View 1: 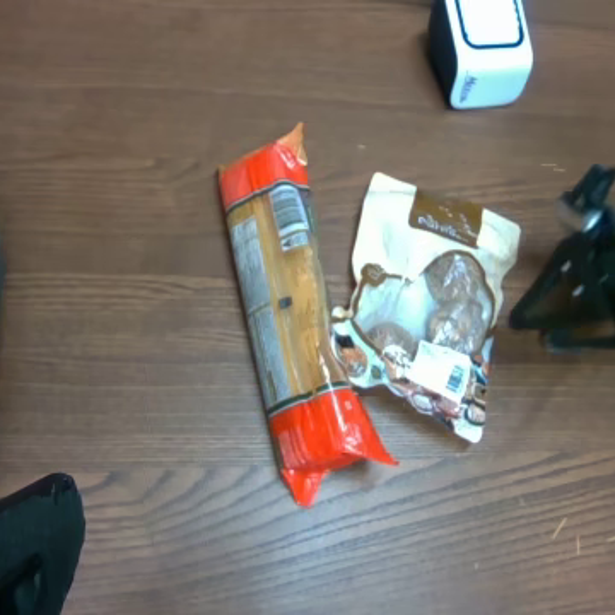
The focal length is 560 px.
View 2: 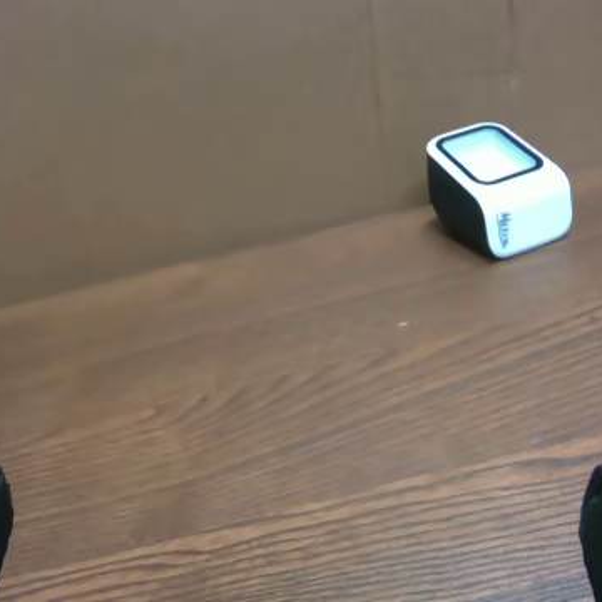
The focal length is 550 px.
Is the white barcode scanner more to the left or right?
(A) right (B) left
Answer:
(A) right
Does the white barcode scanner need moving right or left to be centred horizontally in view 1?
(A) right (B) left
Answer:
(B) left
